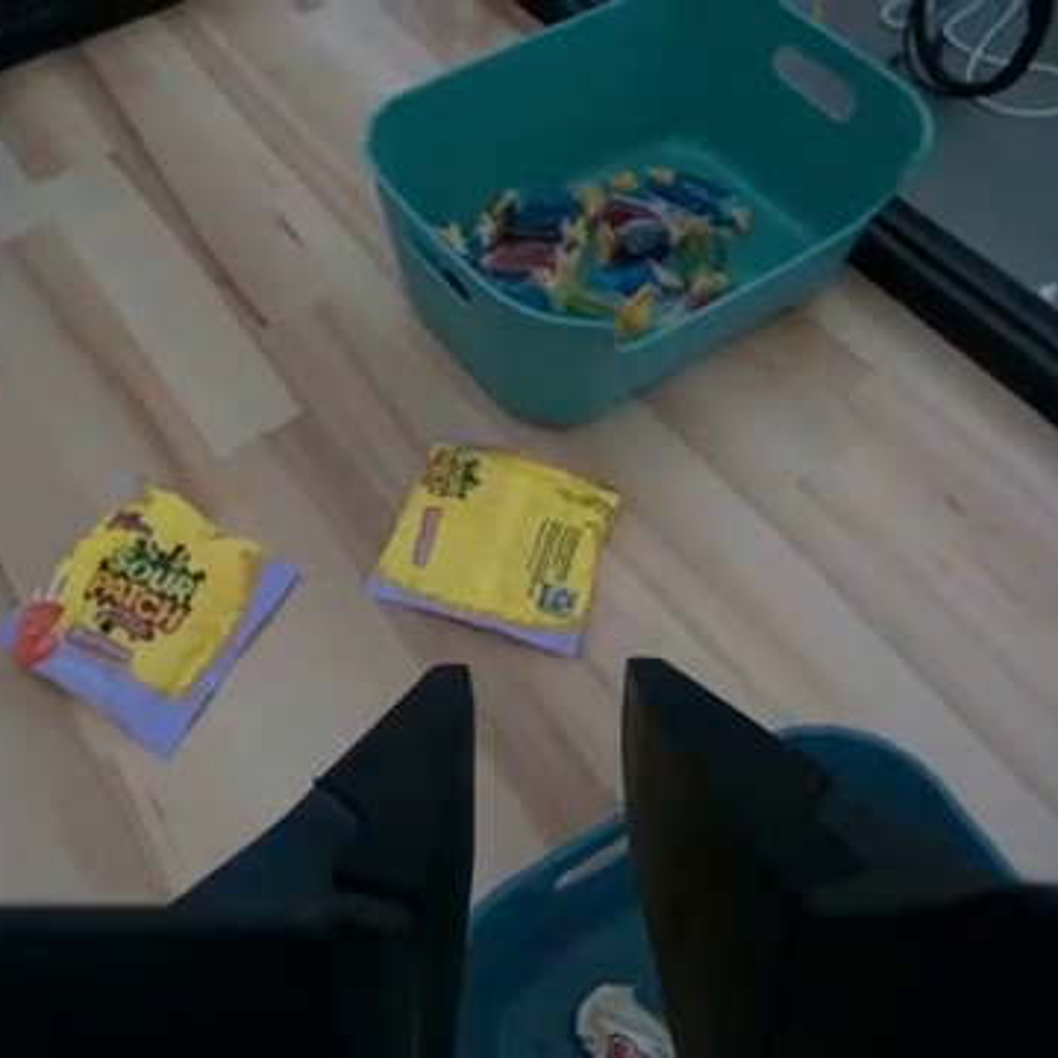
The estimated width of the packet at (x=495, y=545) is 7.7 centimetres.
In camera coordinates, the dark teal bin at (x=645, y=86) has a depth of 44.8 centimetres.
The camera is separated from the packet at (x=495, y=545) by 35.7 centimetres.
